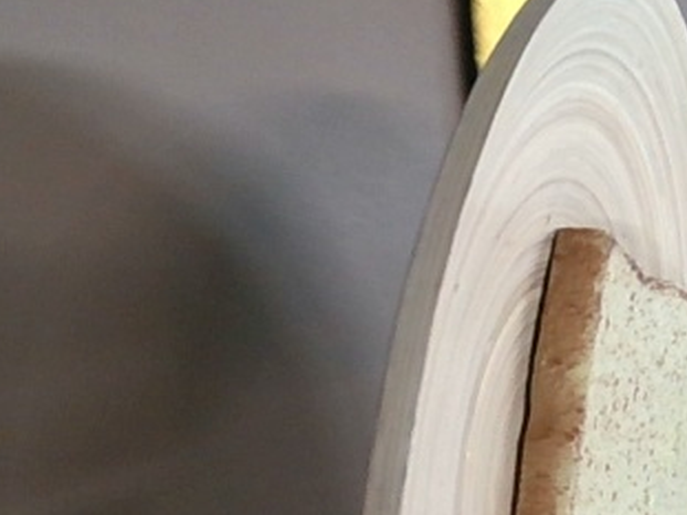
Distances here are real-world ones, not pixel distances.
Query: So how far is point (257,434) from point (608,257)?
Result: about 15.3 cm
Query: Would point (49,405) be farther from the viewpoint than point (199,173)?
Result: no
Query: Taking depth into account, what's the distance between point (445,120) and point (334,215)?
Result: about 11.8 cm
Query: How much farther from the camera is point (334,215) than point (257,434)?
Result: about 5.2 cm
